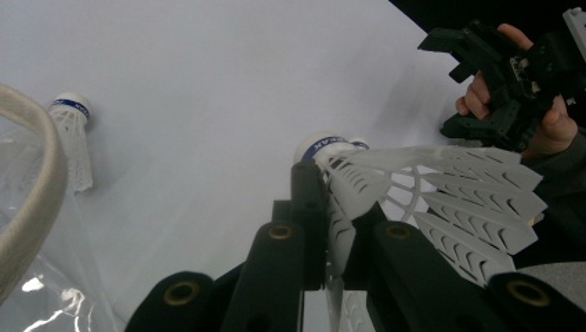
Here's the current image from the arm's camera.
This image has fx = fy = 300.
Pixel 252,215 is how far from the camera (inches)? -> 11.1 inches
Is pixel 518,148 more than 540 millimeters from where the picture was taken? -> No
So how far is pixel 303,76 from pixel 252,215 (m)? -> 0.177 meters
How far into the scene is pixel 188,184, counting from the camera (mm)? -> 271 millimeters
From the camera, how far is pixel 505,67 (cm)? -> 29.5 centimeters
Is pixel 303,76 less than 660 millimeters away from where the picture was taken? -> Yes
